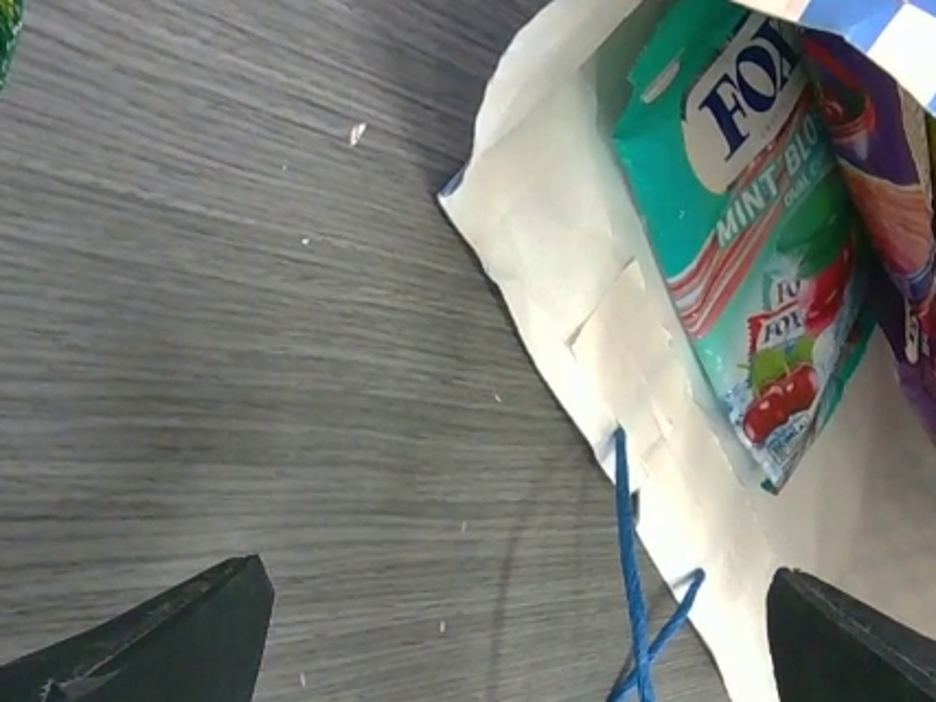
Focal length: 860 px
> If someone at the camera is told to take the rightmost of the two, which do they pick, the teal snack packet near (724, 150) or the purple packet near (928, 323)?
the purple packet
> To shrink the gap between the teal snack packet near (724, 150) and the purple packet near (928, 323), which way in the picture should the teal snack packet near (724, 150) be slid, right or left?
right
